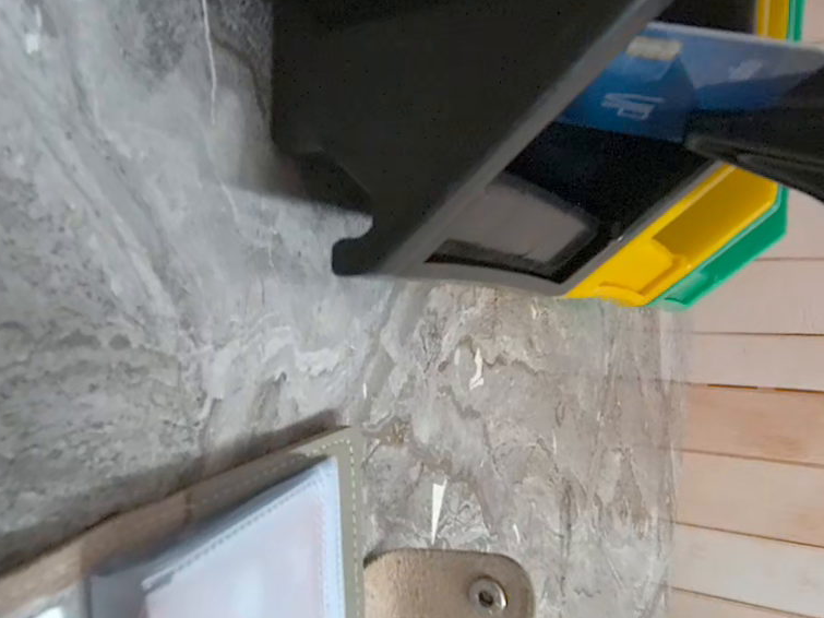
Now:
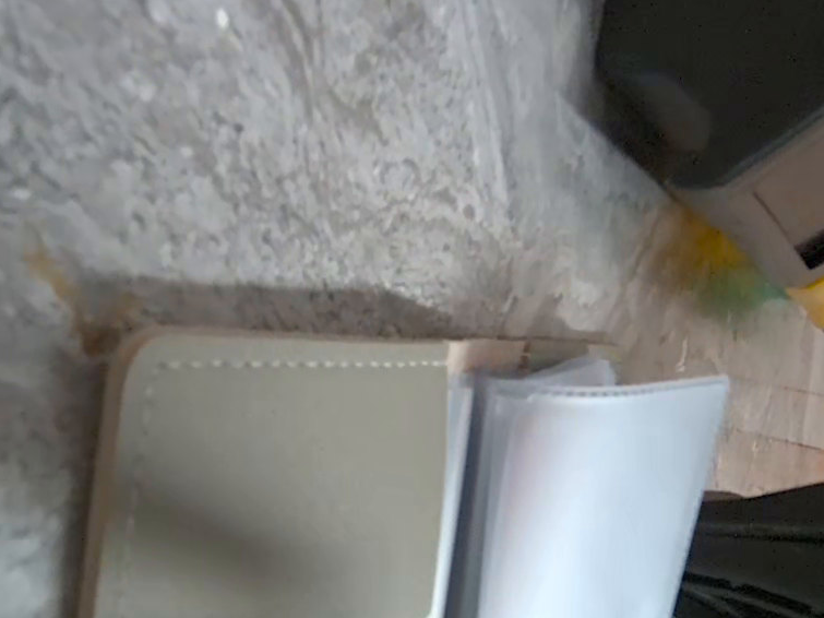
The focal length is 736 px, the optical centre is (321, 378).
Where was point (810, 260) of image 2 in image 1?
[556, 276]
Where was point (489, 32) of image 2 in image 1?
[101, 158]
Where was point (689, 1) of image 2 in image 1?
[340, 76]
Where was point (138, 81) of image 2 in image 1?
out of view
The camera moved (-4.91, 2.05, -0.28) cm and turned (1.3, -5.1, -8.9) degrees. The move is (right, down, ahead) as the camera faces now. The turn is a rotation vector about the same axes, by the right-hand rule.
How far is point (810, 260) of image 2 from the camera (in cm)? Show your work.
Same point in image 1: (556, 276)
Lens distortion: small
Corrected for the turn = (556, 276) rotated by (-1.3, 5.1, 8.9) degrees = (642, 334)
Parallax in x = 642 − 810 = -168 px
Pixels from centre = 642 − 321 = 321 px
Depth = (focal length × move right − pixels from centre × move ahead) ÷ parallax = (736 × (-4.91) − 321 × (-0.28)) ÷ (-168) = (-3613.76 − (-89.88)) ÷ (-168) = -3523.88 ÷ (-168) = 21.0 cm
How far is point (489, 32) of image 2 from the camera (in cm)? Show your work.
Same point in image 1: (101, 158)
Lens distortion: small, but non-square pixels can throw off triangulation
Depth ≈ 12.7 cm
